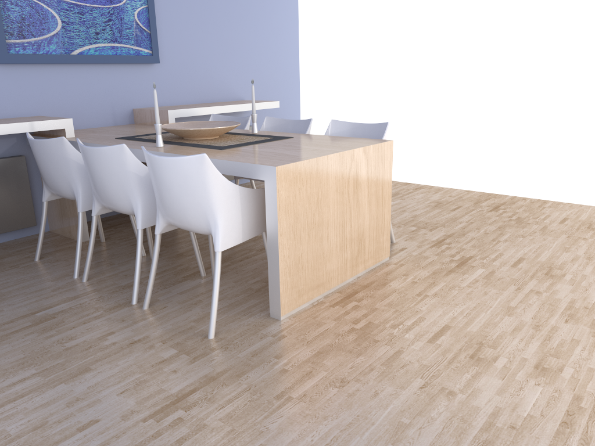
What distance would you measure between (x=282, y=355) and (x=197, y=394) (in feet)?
1.28

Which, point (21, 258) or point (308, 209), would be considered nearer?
point (308, 209)

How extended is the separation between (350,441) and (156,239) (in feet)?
4.47

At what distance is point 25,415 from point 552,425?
174 cm

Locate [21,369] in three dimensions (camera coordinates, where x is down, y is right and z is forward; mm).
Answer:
(576, -1083, 2024)

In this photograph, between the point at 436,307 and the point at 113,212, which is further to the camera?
the point at 113,212

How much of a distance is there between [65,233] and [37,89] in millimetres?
1030

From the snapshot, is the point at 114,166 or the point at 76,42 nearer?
the point at 114,166

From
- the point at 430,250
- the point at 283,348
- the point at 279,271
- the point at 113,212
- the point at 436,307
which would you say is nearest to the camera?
the point at 283,348

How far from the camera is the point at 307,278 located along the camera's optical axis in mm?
2481

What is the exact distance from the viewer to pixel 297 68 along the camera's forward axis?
573 cm

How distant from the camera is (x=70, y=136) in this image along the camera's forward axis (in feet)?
11.1

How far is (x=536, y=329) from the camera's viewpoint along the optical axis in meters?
2.25

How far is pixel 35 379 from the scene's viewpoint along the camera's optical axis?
196cm

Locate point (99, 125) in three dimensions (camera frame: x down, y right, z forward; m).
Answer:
(-0.76, -1.55, 4.02)

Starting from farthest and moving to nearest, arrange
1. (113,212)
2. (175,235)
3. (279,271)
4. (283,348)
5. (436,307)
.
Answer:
1. (113,212)
2. (175,235)
3. (436,307)
4. (279,271)
5. (283,348)

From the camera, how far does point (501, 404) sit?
175cm

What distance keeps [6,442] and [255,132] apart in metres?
2.30

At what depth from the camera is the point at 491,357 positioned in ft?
6.69

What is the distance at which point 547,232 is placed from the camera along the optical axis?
3.57 metres

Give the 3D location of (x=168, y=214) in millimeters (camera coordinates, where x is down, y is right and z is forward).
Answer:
(-38, -585, 2342)

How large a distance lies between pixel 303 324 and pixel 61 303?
1.25m

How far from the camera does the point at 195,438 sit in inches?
63.8
